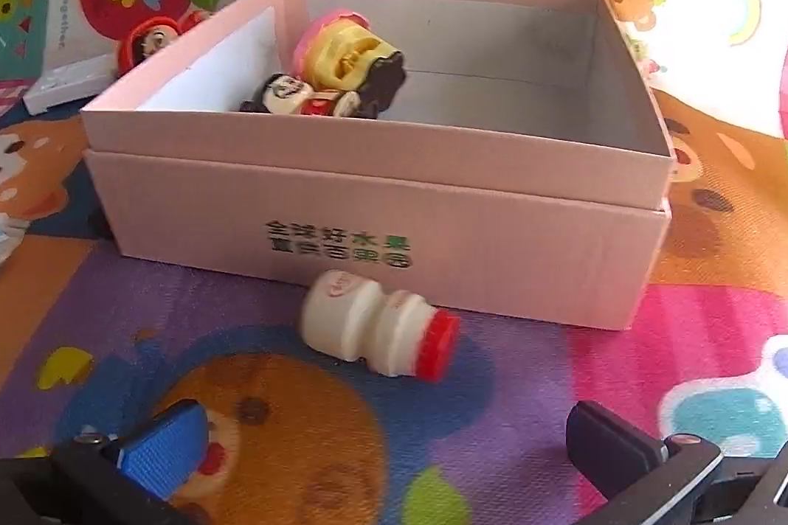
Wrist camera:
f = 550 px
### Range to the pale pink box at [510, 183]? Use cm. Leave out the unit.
14.8

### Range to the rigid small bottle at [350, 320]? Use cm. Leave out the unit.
15.8

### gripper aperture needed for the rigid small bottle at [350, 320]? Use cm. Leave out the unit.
2.2

